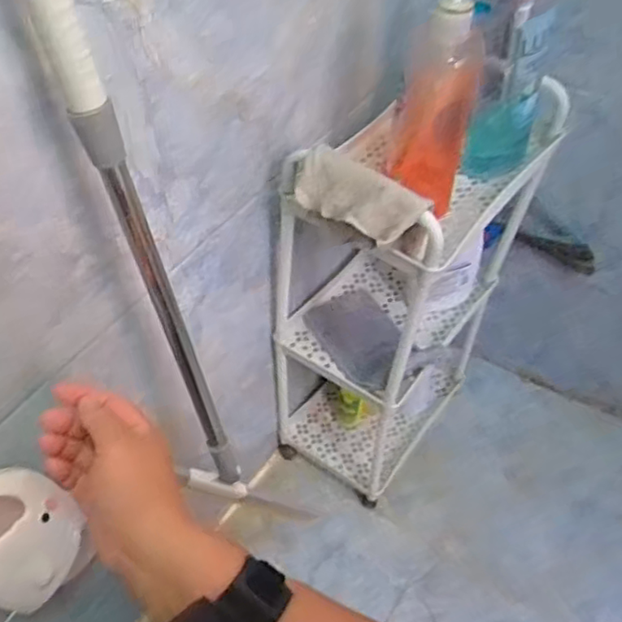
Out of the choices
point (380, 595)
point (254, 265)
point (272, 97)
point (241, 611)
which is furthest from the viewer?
point (380, 595)

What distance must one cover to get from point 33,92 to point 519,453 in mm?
995

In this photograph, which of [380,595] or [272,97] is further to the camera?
[380,595]

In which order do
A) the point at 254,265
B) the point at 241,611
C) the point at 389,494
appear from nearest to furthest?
the point at 241,611 < the point at 254,265 < the point at 389,494

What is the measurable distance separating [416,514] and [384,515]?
0.203 ft

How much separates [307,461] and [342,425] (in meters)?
0.098

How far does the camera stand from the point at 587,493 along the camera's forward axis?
110.1 cm

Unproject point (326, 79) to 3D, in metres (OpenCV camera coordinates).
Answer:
(0.016, -0.281, 0.776)

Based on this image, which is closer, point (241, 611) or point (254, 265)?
point (241, 611)

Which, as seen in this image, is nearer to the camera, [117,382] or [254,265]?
[117,382]

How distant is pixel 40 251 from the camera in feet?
1.522

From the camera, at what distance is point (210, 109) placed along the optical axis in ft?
1.937

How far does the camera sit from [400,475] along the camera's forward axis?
107.4 centimetres

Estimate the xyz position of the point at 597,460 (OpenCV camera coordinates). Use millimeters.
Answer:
(499, 265, 1124)

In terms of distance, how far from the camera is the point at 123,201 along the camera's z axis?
1.358 ft

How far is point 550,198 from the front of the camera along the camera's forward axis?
0.960 m

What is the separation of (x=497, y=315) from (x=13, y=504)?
92.9cm

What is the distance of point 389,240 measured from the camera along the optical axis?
0.604 m

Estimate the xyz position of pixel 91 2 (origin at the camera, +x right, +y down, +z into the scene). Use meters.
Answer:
(-0.154, -0.215, 0.431)

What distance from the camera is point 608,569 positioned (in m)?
0.971

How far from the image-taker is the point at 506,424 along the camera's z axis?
116.1cm

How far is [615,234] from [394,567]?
635mm
